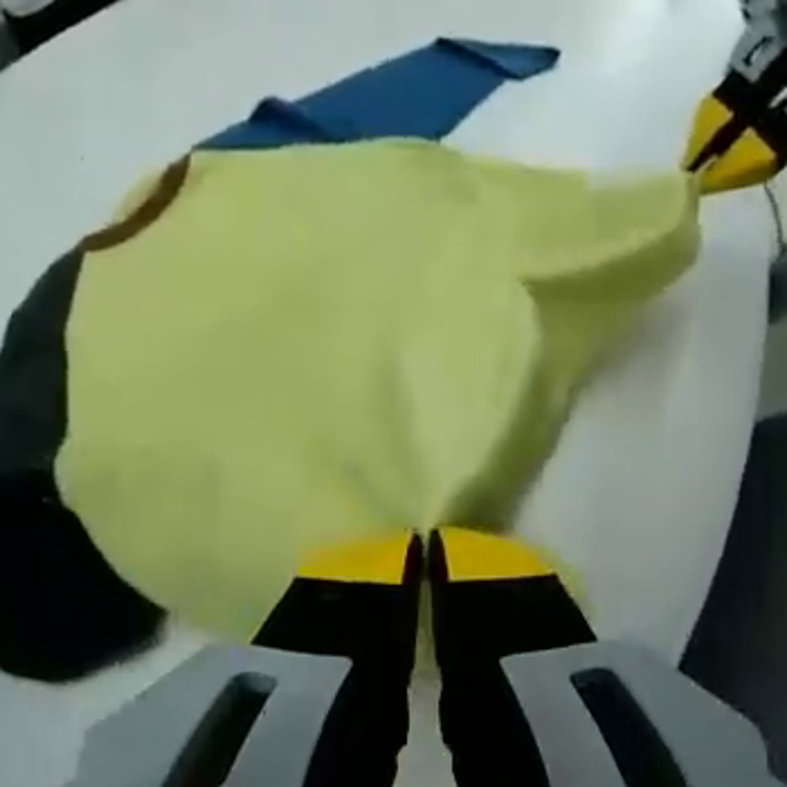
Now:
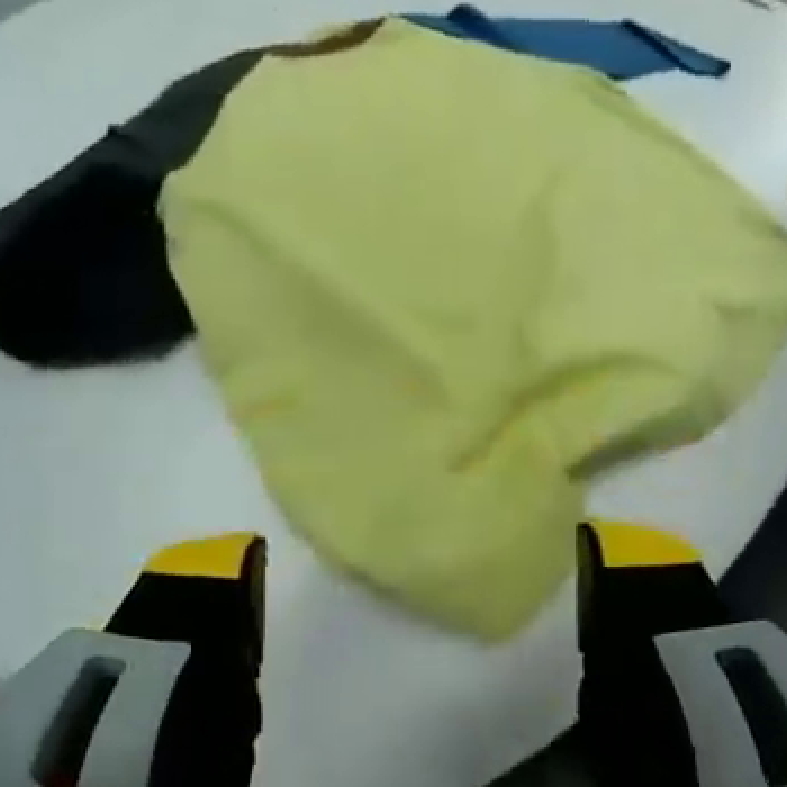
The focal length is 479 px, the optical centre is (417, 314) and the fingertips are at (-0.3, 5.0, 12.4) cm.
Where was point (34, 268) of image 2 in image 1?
out of view
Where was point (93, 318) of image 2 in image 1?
[69, 626]
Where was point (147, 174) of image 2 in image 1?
[36, 464]
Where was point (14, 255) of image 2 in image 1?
out of view
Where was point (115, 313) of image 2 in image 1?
[85, 617]
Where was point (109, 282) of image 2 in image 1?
[62, 587]
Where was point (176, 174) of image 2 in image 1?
[60, 453]
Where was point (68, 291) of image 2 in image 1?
[33, 605]
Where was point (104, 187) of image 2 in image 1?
[8, 492]
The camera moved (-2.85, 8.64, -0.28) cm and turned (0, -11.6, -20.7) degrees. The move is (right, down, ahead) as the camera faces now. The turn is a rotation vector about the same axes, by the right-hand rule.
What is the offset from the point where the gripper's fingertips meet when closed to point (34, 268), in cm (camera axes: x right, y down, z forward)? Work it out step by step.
Same point in image 1: out of view, so can't triangulate
Depth by eye ≈ 18.6 cm
Right of the camera ≈ -19.6 cm
Down from the camera ≈ -2.3 cm
From the fingertips = (right, down, depth) - fingertips = (-19.6, -2.3, 18.6) - (-0.3, 5.0, 12.4) = (-19.3, -7.3, 6.2) cm
Between the fingers? no
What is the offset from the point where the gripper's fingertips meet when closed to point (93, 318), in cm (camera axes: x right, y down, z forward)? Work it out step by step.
Same point in image 1: (69, 626)
Lens distortion: too large to triangulate
Depth by eye ≈ 18.7 cm
Right of the camera ≈ -15.2 cm
Down from the camera ≈ 0.2 cm
From the fingertips = (right, down, depth) - fingertips = (-15.2, 0.2, 18.7) - (-0.3, 5.0, 12.4) = (-14.9, -4.8, 6.3) cm
Between the fingers? no
